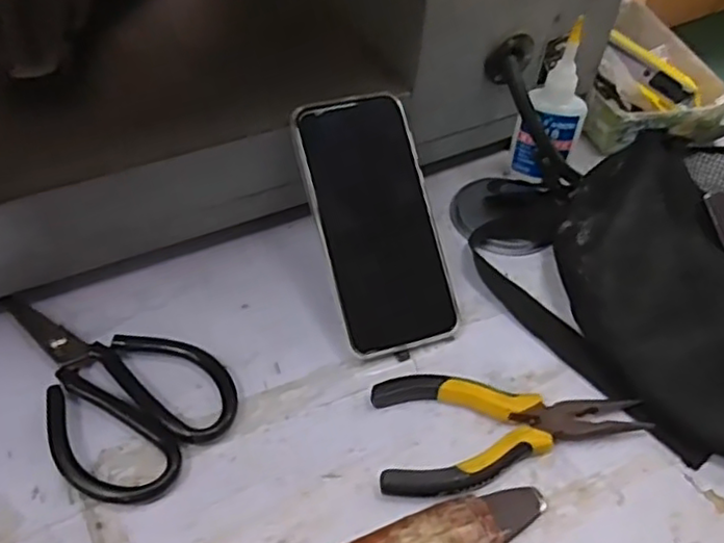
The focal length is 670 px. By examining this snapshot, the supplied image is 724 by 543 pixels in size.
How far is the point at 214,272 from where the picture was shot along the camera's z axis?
0.467m

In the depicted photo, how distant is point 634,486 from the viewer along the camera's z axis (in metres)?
0.371

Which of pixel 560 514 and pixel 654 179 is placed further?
pixel 654 179

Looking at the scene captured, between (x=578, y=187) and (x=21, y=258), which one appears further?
(x=578, y=187)

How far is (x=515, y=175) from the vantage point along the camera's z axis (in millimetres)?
534

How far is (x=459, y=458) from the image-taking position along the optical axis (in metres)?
0.383

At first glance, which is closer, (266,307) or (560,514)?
(560,514)

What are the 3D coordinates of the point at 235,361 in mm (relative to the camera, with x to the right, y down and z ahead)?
(-79, 56, 415)

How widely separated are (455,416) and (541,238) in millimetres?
162

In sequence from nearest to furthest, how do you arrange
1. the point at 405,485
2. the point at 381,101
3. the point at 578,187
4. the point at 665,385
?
the point at 405,485, the point at 665,385, the point at 381,101, the point at 578,187

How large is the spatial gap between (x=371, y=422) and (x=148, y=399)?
13.0cm

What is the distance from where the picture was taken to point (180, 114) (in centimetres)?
42.7

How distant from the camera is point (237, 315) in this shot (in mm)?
439

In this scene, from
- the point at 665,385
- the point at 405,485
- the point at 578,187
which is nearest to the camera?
the point at 405,485

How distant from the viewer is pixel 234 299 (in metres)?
0.449

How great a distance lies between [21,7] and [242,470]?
373 mm

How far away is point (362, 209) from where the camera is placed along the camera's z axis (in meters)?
0.428

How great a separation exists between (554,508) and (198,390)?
0.703ft

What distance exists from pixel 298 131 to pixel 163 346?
0.523ft

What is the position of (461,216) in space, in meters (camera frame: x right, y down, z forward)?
(0.076, -0.042, 0.508)

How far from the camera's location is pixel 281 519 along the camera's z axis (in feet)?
1.154

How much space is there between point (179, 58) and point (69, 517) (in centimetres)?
29.5

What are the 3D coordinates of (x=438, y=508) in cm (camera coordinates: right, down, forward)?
(3.9, 12.1, 34.2)
